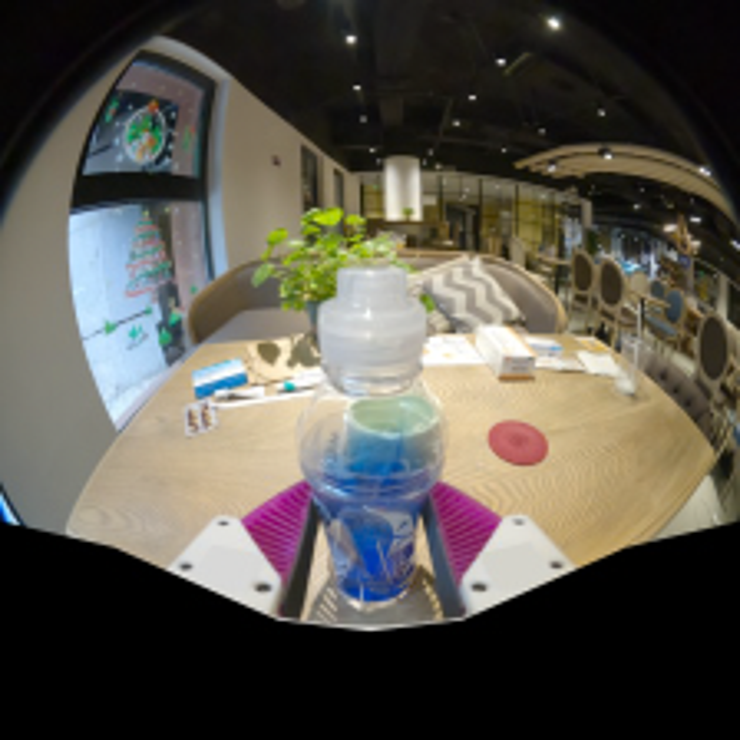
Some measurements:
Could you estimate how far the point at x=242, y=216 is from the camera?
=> 5.9 feet
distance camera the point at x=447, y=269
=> 4.7 feet
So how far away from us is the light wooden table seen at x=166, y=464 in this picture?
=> 1.0 feet
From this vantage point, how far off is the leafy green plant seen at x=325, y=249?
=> 1.6 feet
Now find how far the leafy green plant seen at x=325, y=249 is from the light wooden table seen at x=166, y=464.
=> 1.5 feet
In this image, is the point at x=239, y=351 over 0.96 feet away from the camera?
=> Yes
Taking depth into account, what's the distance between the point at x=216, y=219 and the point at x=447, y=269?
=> 4.9 feet
